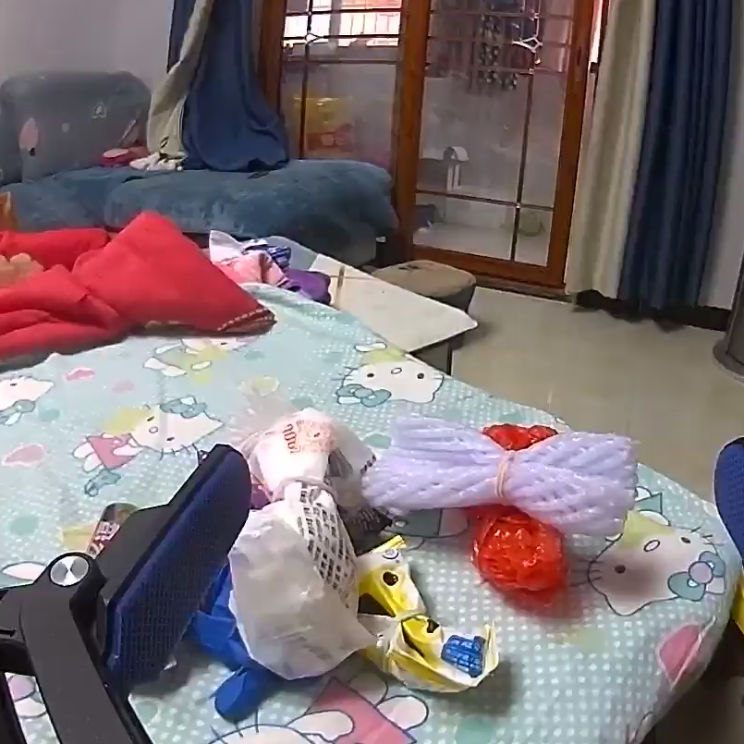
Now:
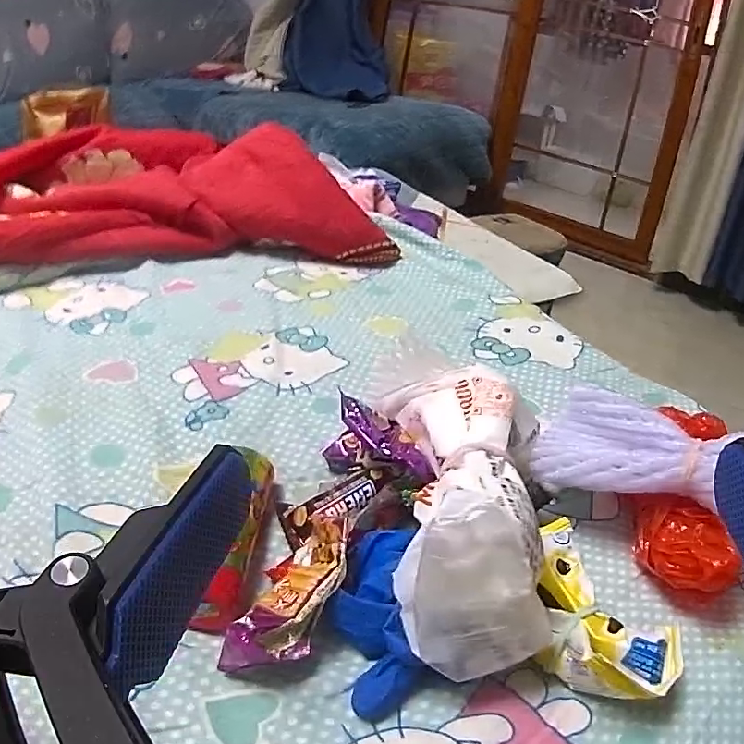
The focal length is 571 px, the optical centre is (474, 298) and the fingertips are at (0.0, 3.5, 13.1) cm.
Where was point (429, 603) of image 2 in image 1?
[247, 611]
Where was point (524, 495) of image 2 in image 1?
[331, 516]
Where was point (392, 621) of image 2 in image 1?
[233, 632]
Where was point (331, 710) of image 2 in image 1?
[200, 713]
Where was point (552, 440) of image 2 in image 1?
[380, 468]
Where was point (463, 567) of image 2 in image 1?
[261, 576]
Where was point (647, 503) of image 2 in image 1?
[479, 515]
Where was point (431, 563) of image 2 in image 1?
[239, 575]
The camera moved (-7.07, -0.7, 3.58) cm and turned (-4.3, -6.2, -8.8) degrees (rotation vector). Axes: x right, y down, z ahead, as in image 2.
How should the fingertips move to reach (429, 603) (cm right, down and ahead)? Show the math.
Match in image 1: (247, 611)
Lens distortion: too large to triangulate
Depth by eye ~ 17.2 cm
Right of the camera ~ -1.5 cm
Down from the camera ~ 10.2 cm
Offset = (right, down, depth) - fingertips = (-1.5, 10.2, 17.2) - (0.0, 3.5, 13.1) = (-1.5, 6.7, 4.1) cm
Would closing now pinch that exact spot? no
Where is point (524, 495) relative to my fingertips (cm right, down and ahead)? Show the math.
Match in image 1: (331, 516)
Lens distortion: too large to triangulate
Depth by eye ~ 21.5 cm
Right of the camera ~ 2.0 cm
Down from the camera ~ 7.8 cm
Offset = (right, down, depth) - fingertips = (2.0, 7.8, 21.5) - (0.0, 3.5, 13.1) = (2.0, 4.3, 8.4) cm
Would closing now pinch that exact spot? no
